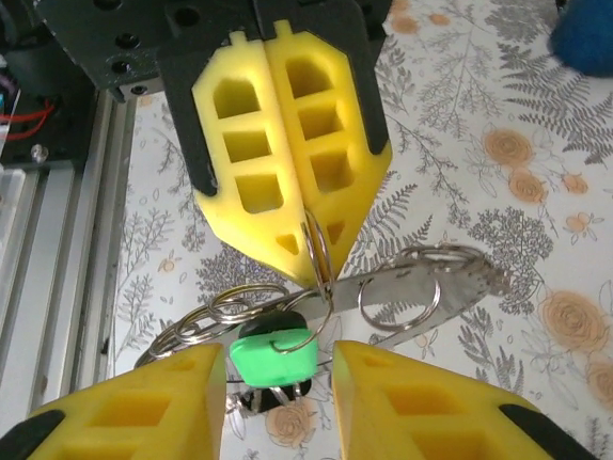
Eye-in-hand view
The left/right displacement of the blue mug relative to the tool tip is 28cm to the right.
Aiming the end effector at the blue mug requires, in the camera image, a move up.
Measured along the approach axis, the fingertips are short of the blue mug by 33cm.
